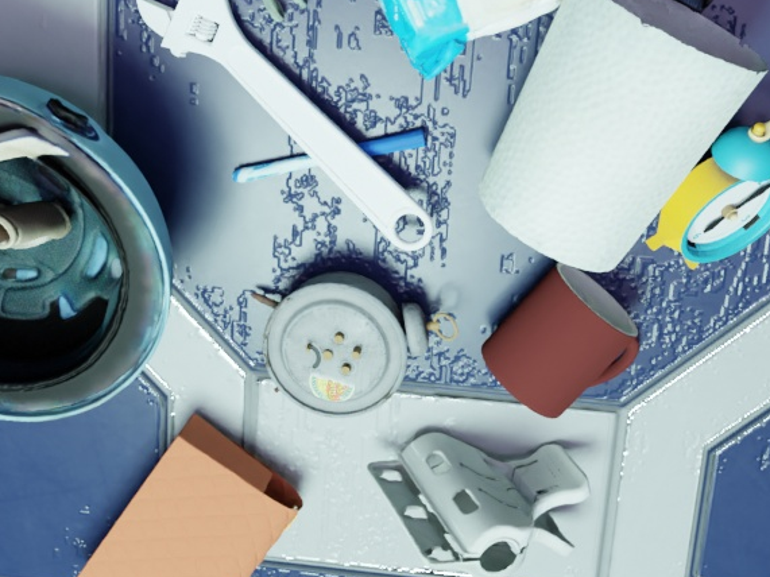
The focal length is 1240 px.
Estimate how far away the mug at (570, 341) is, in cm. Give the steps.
Opposite edges: (611, 294), (513, 397)
True size ≈ 10.0 cm
Size in the image = √((611 − 513)² + (397 − 294)²) = 142 px
Depth = focal length × true size ÷ size in the image = 1240 × 10.0 ÷ 142 = 87.3 cm
